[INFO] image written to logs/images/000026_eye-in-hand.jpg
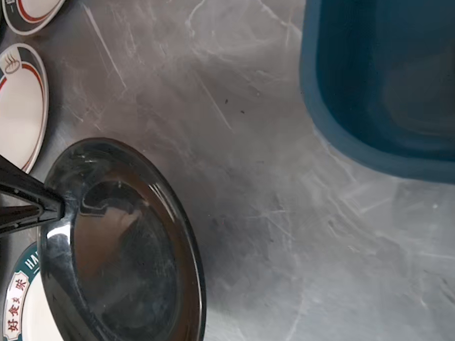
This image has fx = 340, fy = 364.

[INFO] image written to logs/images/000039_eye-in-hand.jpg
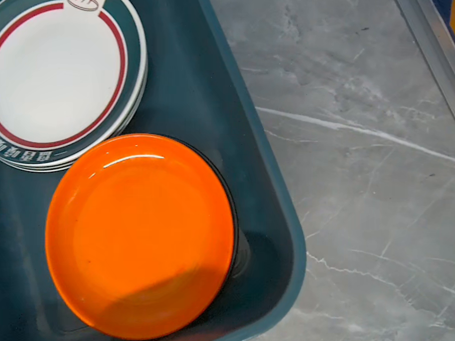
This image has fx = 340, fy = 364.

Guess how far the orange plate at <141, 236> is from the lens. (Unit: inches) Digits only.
10.7
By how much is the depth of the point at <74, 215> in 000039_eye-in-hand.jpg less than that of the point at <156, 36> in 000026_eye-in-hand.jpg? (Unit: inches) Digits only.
1.8
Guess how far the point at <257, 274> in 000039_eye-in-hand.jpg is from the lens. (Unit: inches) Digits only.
10.7
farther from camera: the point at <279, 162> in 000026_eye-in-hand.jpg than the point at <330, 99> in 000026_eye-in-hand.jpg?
yes
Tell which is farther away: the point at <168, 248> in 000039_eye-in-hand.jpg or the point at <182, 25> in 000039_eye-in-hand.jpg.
point at <182, 25> in 000039_eye-in-hand.jpg
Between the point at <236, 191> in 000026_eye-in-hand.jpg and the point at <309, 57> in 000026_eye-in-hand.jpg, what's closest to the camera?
point at <309, 57> in 000026_eye-in-hand.jpg
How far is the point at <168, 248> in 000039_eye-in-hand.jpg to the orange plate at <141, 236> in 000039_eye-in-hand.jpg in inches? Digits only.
1.0
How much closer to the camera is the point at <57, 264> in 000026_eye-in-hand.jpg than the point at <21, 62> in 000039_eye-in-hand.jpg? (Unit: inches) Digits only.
3.1
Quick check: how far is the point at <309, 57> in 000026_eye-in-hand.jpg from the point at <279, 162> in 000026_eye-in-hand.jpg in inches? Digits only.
3.6
